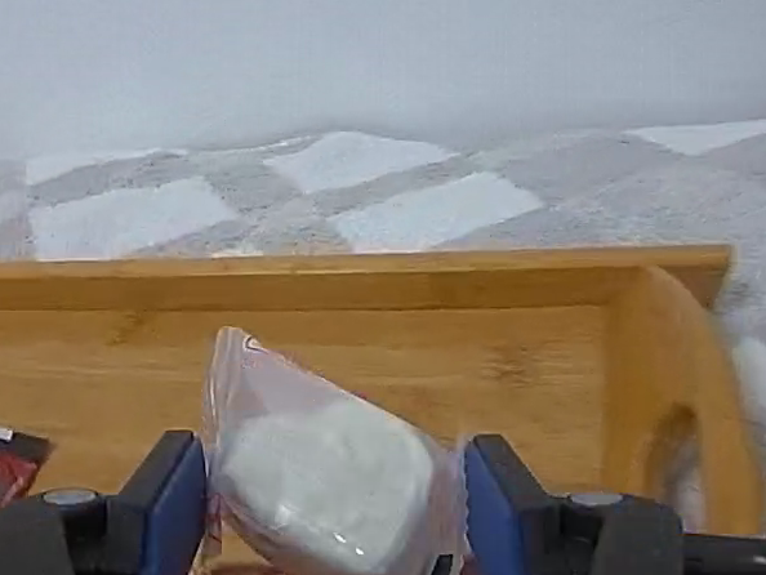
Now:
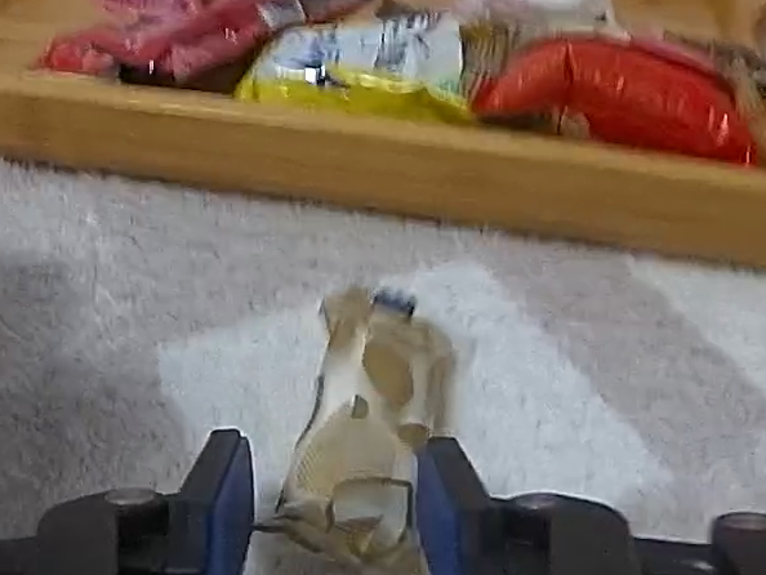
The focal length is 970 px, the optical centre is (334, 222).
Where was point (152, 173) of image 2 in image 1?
out of view
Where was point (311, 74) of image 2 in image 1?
out of view
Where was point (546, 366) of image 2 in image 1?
out of view
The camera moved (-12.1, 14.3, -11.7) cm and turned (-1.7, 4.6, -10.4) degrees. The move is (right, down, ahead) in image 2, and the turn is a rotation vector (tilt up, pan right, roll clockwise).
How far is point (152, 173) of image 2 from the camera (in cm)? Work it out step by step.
Same point in image 1: out of view, so can't triangulate
Depth ≈ 27.3 cm
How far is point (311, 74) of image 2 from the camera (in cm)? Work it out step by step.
Same point in image 1: out of view, so can't triangulate
Depth ≈ 27.3 cm
